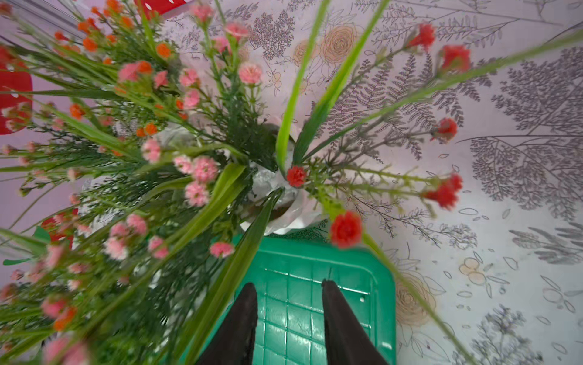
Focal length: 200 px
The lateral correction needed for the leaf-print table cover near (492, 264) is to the right.
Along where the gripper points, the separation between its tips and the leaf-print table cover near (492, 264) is 1.8 inches.
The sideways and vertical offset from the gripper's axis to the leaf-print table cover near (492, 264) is 5.8 inches to the right and 1.2 inches down.
